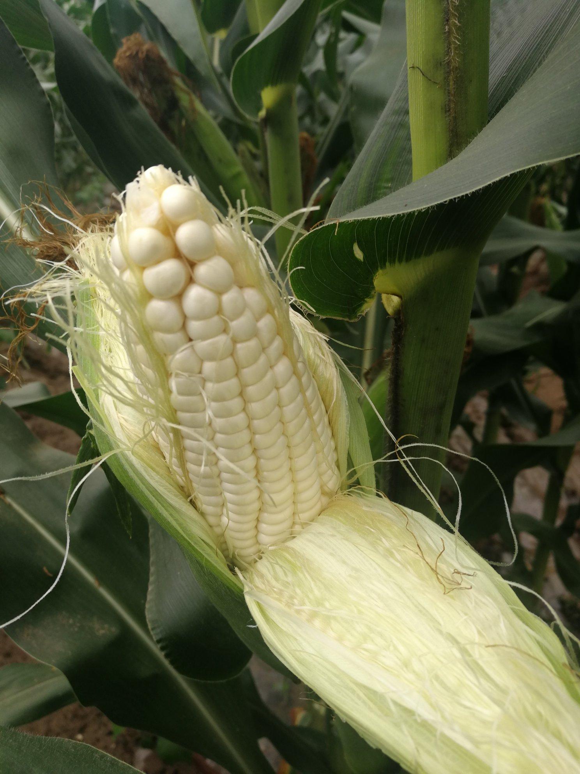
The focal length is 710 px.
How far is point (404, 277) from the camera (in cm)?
21.8
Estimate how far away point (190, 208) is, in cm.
19.1
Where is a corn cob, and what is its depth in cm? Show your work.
Pixel: (224, 368)
Endpoints: (153, 170), (286, 535)
Size in the image = sqrt((286 - 153)^2 + (535 - 170)^2) = 388 px
Physical size: about 11.5 cm
Depth = focal length * physical size / size in the image = 710 * 11.5 / 388 = 21.0 cm
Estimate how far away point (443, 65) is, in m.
0.20
